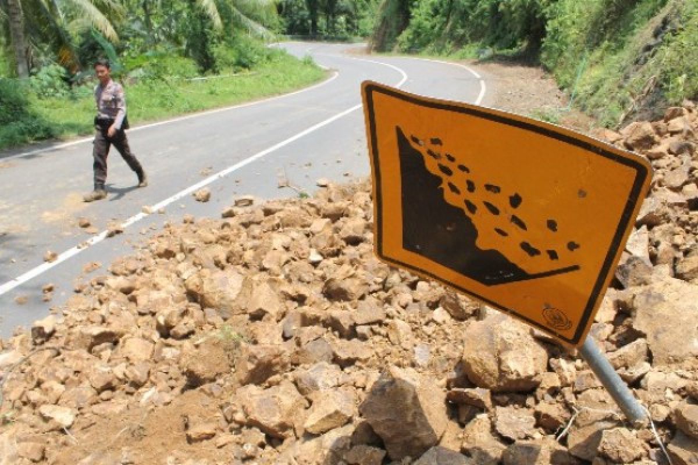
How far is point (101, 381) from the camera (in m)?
3.430
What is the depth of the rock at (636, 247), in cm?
369.1
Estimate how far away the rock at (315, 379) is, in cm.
304.5
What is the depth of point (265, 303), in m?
3.777
